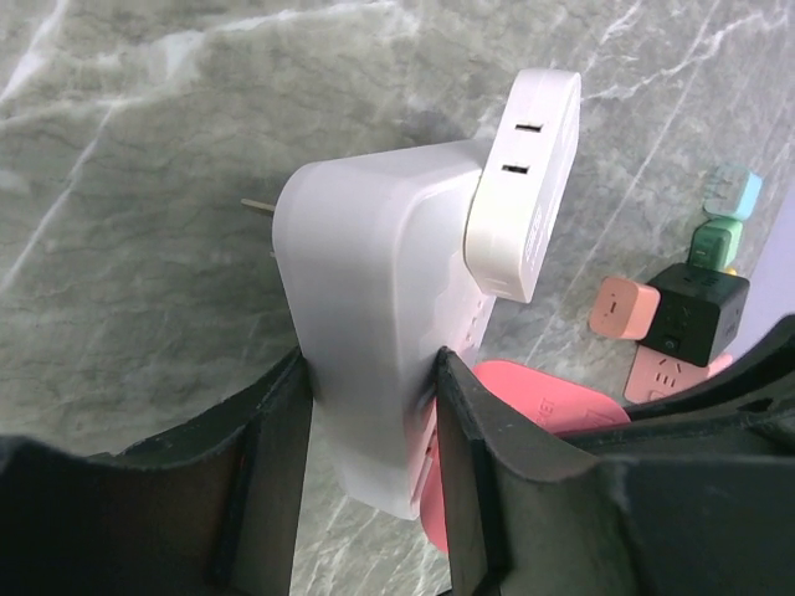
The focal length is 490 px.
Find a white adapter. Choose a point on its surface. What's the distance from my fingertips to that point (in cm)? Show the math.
Where the fingertips would meet: at (376, 359), depth: about 14.9 cm
White adapter: at (531, 158), depth: about 12.7 cm
Ahead = object depth - fingertip depth = 12.7 - 14.9 = -2.2 cm
Right of the fingertips: about 4.1 cm
Down from the fingertips: about -5.5 cm
Distance = sqrt(ahead^2 + right^2 + down^2) = sqrt((-2.2)^2 + 4.1^2 + (-5.5)^2) = 7.2 cm
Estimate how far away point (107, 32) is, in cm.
12.5
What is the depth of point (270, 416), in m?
0.091
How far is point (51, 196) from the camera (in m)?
0.128
